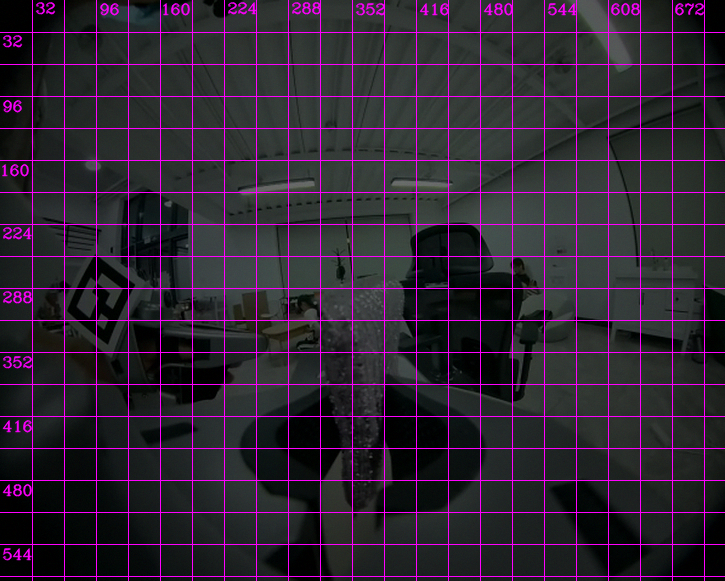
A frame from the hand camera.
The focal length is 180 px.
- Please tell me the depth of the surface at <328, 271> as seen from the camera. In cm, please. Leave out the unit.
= 430
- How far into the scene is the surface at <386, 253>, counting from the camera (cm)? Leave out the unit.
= 452
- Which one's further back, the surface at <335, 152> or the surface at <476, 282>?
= surface at <335, 152>
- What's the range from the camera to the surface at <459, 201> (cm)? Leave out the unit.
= 401
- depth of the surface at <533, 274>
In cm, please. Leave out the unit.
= 242
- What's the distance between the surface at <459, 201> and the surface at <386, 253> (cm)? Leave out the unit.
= 233
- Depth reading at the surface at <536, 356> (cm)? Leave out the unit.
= 150
